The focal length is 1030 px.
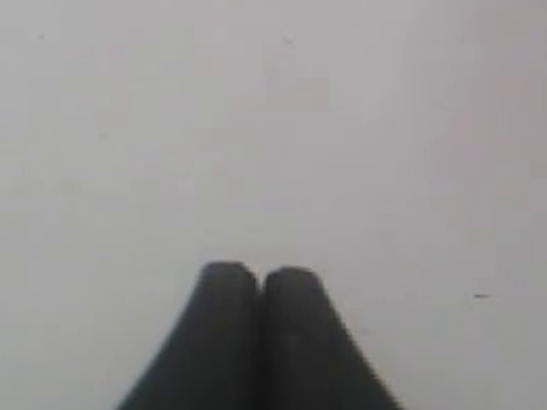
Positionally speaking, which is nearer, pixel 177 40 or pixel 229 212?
pixel 229 212

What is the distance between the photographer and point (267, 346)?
0.104 metres

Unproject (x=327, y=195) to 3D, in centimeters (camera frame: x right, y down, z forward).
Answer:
(1.9, -0.3, 36.9)

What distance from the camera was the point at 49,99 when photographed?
0.392 meters

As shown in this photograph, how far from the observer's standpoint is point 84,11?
1.434 feet

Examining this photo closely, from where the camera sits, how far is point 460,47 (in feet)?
1.457

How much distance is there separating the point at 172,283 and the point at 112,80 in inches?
4.21

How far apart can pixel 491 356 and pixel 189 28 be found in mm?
193

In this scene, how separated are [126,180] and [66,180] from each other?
0.021 m

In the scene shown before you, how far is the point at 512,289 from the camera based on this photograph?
13.60 inches

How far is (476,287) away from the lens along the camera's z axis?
0.344 meters

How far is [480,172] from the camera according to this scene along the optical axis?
15.17 inches

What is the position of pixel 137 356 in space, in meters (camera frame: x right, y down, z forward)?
(-0.040, 0.044, 0.313)

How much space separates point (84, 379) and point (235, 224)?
3.03 inches

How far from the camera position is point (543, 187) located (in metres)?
0.383

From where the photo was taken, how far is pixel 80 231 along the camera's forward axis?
346mm

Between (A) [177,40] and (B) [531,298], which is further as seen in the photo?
(A) [177,40]

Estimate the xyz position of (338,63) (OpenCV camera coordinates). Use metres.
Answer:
(0.027, -0.059, 0.427)

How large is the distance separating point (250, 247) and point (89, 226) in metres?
0.244

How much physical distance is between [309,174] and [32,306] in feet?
0.360
